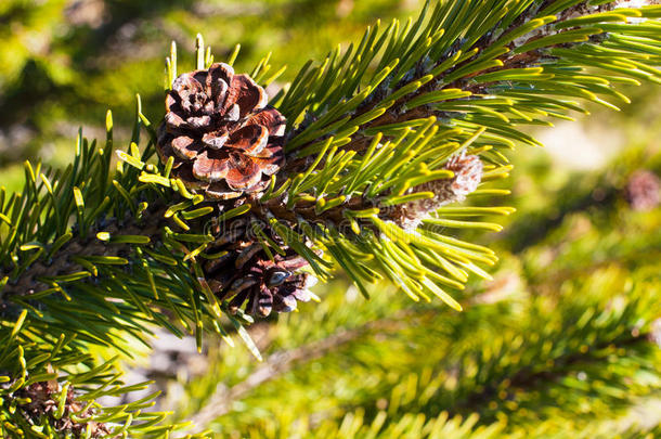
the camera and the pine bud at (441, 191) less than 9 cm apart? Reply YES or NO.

NO

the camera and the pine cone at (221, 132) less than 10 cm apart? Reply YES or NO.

NO

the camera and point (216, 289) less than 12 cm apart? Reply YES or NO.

NO

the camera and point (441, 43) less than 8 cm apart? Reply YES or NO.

NO

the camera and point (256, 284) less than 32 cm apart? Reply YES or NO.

YES

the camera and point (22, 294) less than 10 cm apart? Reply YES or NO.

NO

